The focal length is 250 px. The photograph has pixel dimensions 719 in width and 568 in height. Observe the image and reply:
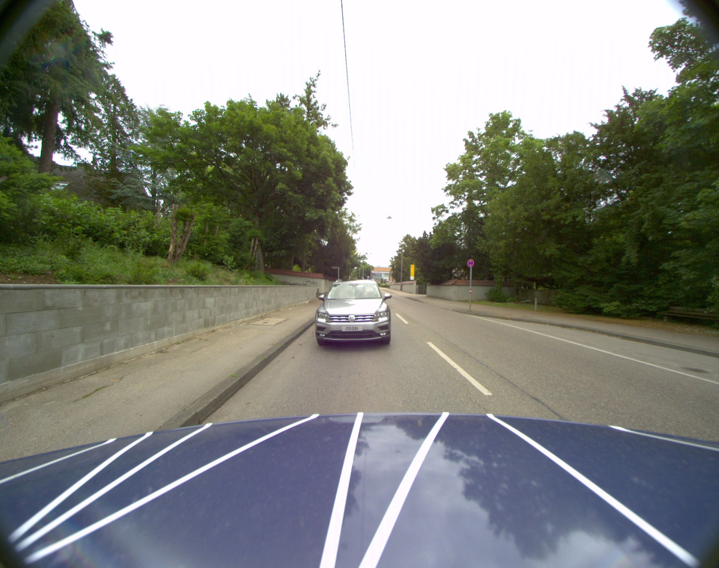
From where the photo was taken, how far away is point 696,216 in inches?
320

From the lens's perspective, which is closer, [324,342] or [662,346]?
[324,342]

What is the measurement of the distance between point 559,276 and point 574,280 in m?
0.81

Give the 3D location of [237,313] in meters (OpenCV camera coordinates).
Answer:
(-3.91, 0.85, 8.03)

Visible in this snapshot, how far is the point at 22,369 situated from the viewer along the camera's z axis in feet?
9.52

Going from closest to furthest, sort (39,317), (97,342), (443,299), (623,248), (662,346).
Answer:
(39,317), (97,342), (662,346), (623,248), (443,299)

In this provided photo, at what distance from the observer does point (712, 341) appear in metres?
7.66

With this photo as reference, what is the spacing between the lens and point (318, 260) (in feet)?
87.4

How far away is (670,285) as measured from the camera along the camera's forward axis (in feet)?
36.5

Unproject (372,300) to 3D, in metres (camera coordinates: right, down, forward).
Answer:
(0.36, 0.41, 7.80)

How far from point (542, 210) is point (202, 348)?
15098 mm

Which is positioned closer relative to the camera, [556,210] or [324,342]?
[324,342]

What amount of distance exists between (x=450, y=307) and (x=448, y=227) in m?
7.93

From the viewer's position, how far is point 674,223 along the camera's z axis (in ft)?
28.4

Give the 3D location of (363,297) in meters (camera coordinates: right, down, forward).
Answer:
(0.08, 0.31, 7.63)

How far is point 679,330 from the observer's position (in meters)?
9.36

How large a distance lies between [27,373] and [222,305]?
4.17m

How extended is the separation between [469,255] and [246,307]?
22.9 meters

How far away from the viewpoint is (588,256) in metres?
13.3

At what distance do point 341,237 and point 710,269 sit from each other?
2401cm

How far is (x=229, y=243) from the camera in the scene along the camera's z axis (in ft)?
42.6

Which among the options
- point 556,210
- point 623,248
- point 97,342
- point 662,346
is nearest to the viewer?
point 97,342

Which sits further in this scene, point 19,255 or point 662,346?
point 662,346
